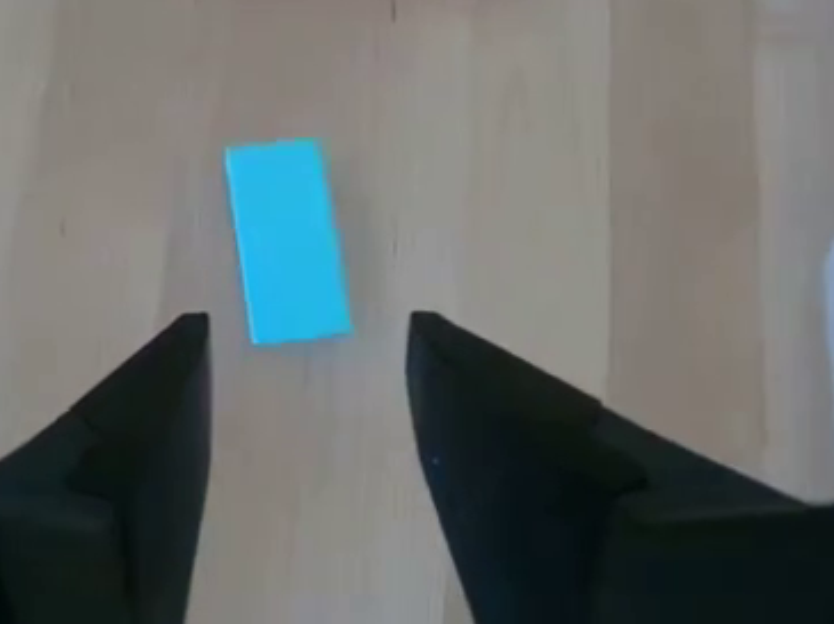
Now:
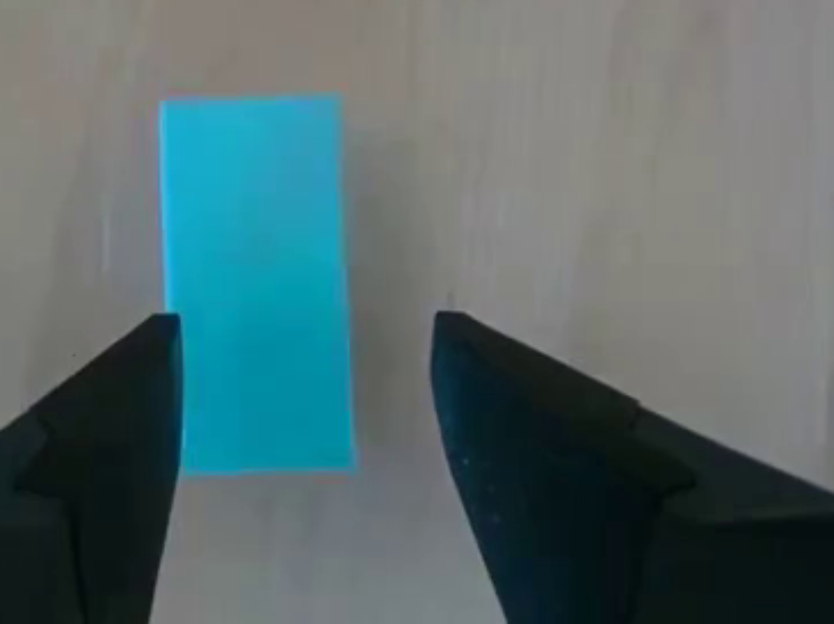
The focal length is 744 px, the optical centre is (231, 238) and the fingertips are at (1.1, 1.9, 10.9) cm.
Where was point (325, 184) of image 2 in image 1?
[322, 190]
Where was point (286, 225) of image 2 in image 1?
[304, 215]
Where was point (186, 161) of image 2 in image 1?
[246, 182]
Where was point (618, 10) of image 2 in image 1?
[471, 82]
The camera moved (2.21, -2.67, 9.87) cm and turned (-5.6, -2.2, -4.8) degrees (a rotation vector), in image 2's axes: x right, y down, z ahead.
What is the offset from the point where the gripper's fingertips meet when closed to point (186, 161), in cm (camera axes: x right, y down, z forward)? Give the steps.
Match in image 1: (246, 182)
Lens distortion: small
With the camera's turn undone = (246, 182) rotated by (5.6, 2.2, 4.8) degrees = (283, 111)
Disparity in x = 283 - 186 = 97 px
Pixels from centre = 283 - 231 = 52 px
Depth = (focal length * move right - pixels from centre * move ahead) / disparity = (744 * 2.21 - 52 * 9.87) / 97 = (1644.24 - 513.24) / 97 = 1131 / 97 = 11.7 cm
Right of the camera = (x - centre x) * depth / focal length = (186 - 231) * 11.7 / 744 = -0.7 cm
Down from the camera = (y - centre y) * depth / focal length = (161 - 238) * 11.7 / 744 = -1.2 cm
From the fingertips = (right, down, depth) - fingertips = (-0.7, -1.2, 11.7) - (1.1, 1.9, 10.9) = (-1.8, -3.1, 0.8) cm
Would the fingertips close on that exact spot? no
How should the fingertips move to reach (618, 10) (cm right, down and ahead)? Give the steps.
Match in image 1: (471, 82)
Lens distortion: small
With the camera's turn undone = (471, 82) rotated by (5.6, 2.2, 4.8) degrees = (525, 25)
Disparity in x = 525 - 618 = -93 px
Pixels from centre = 525 - 231 = 294 px
Depth = (focal length * move right - pixels from centre * move ahead) / disparity = (744 * 2.21 - 294 * 9.87) / (-93) = (1644.24 - 2901.78) / (-93) = -1257.54 / (-93) = 13.5 cm
Right of the camera = (x - centre x) * depth / focal length = (618 - 231) * 13.5 / 744 = 7.0 cm
Down from the camera = (y - centre y) * depth / focal length = (10 - 238) * 13.5 / 744 = -4.1 cm
From the fingertips = (right, down, depth) - fingertips = (7.0, -4.1, 13.5) - (1.1, 1.9, 10.9) = (5.9, -6.0, 2.6) cm
Would the fingertips close on that exact spot? no
